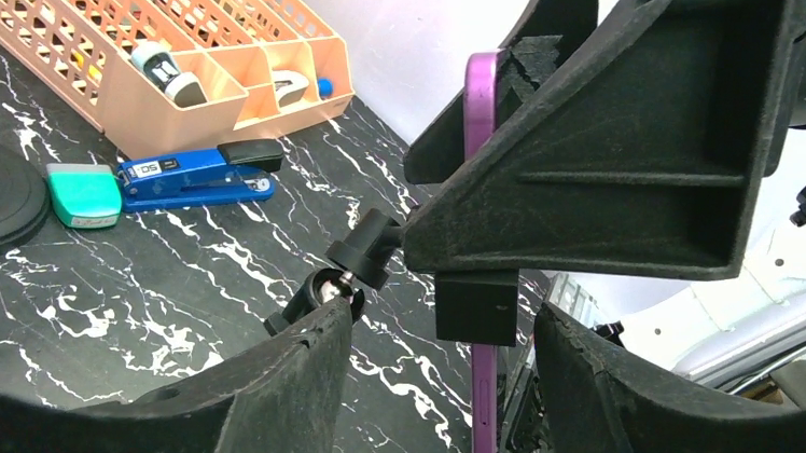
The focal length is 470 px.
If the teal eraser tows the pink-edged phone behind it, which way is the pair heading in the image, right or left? left
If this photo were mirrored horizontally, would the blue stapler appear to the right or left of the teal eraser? left
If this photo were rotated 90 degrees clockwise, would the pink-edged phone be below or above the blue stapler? below
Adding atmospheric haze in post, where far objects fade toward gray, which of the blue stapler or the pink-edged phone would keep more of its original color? the pink-edged phone
